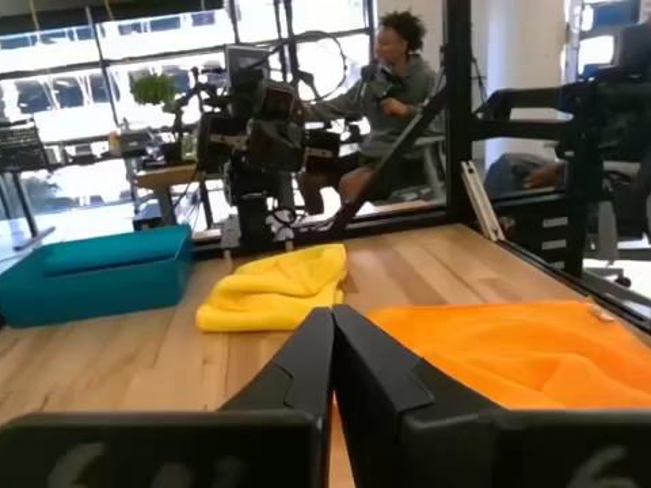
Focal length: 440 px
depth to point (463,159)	32.4in
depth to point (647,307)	18.3in
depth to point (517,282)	21.7in
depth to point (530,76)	119.7in
